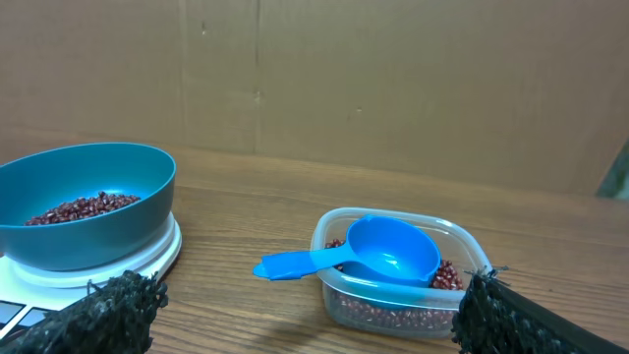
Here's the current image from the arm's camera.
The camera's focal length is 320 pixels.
The left/right gap between the gripper fingers and the blue scoop at [387, 254] measures 8cm to the right.
In the pointing direction, the distance still to close between the jaws and the blue scoop at [387, 254] is 19cm.
Between the scale at [37, 291] and the bowl at [60, 175], my fingertips are closest to the scale.
